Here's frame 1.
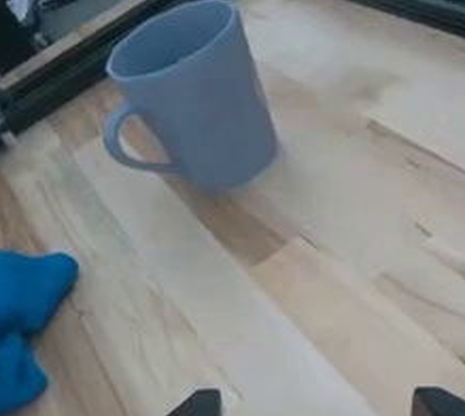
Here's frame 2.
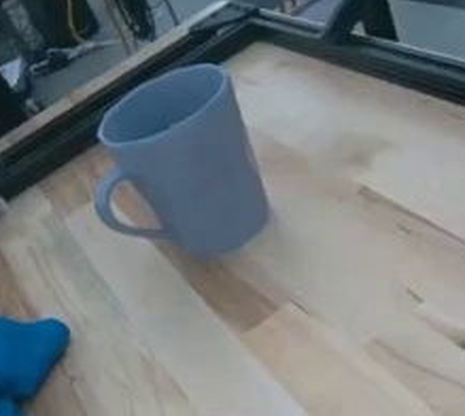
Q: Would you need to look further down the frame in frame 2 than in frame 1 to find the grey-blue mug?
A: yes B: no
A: A
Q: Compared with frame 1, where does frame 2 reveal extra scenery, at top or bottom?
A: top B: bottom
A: A
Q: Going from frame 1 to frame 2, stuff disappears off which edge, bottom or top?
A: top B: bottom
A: B
